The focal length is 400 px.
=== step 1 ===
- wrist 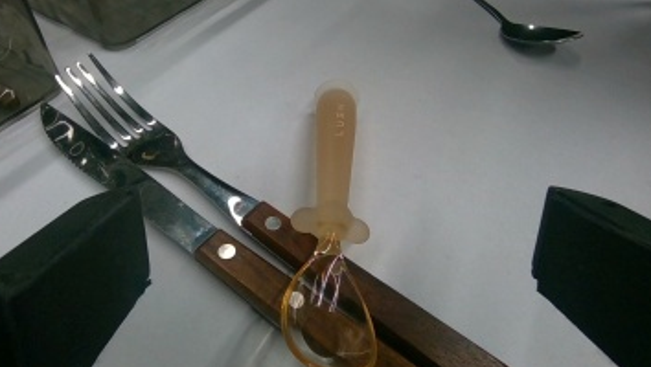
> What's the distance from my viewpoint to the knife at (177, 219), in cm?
About 14.2 centimetres from the camera.
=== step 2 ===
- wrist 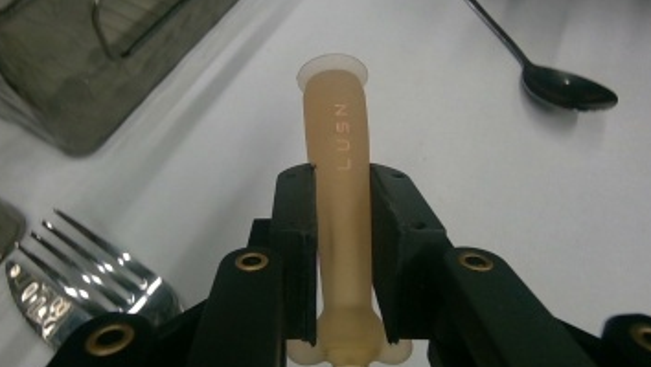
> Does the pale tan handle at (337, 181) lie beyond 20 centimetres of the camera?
No.
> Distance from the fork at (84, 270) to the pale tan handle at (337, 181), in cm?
12.1 centimetres or so.
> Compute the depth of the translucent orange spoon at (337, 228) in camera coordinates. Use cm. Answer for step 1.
Its depth is about 13.5 centimetres.
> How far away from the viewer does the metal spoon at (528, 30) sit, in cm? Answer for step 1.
The metal spoon at (528, 30) sits about 24.9 centimetres away.
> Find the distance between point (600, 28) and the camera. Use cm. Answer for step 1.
28.5 centimetres, roughly.
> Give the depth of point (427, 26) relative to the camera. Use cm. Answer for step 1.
Close to 25.7 centimetres.
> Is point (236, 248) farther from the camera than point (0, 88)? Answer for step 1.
No.
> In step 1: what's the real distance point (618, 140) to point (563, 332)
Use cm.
I'd say 12.2 centimetres.
